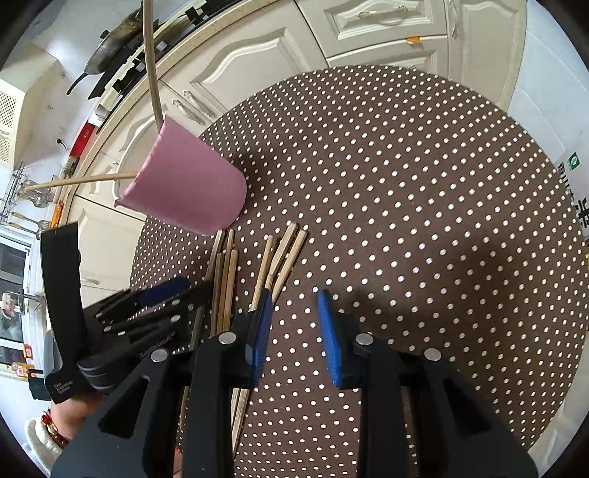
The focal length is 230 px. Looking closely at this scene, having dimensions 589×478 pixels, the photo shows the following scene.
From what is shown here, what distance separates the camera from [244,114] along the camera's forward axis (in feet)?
0.83

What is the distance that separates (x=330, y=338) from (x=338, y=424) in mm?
109

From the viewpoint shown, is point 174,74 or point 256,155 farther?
point 174,74

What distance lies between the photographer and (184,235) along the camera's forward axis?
0.24m

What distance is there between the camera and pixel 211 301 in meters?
0.20

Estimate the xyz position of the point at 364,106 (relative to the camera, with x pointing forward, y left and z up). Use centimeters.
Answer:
(18.1, -6.7, 12.6)

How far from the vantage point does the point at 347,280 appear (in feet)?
0.50

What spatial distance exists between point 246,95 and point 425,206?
607 millimetres

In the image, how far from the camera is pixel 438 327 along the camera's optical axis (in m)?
0.12

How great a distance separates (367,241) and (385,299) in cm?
4.2

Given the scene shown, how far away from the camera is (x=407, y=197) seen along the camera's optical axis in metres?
0.15

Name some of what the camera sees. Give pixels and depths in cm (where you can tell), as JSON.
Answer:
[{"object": "table", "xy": [441, 220], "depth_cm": 13.3}, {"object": "pan", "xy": [110, 47]}]

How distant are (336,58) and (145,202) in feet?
1.96

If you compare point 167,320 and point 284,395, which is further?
point 284,395

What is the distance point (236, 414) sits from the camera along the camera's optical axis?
0.15m

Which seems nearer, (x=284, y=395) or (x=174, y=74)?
(x=284, y=395)

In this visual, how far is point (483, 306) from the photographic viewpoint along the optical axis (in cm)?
10.7

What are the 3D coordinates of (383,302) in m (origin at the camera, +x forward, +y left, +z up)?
(0.139, -0.059, -0.042)
